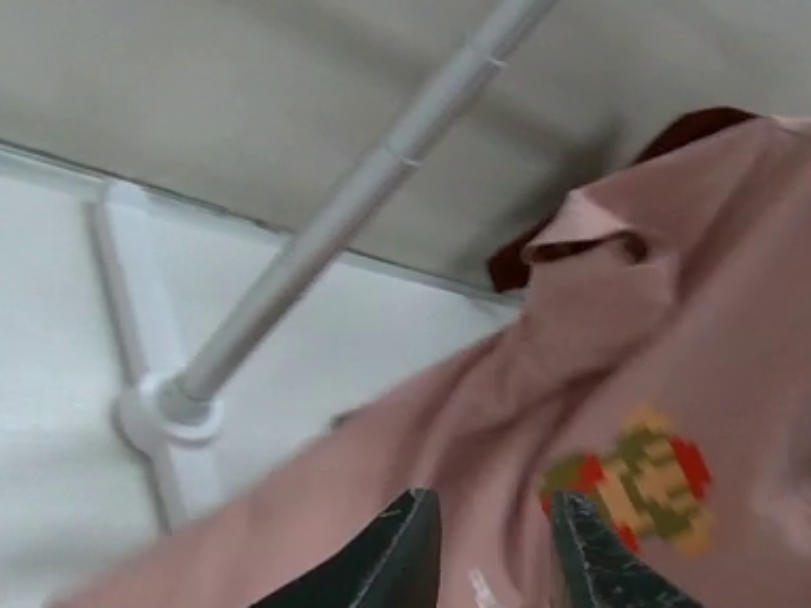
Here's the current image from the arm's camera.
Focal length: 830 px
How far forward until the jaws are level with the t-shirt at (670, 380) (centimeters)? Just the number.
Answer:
23.4
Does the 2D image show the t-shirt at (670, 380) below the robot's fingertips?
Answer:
no
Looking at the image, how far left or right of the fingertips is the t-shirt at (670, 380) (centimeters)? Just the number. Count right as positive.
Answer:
9.2
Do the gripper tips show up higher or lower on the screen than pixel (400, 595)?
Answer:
higher
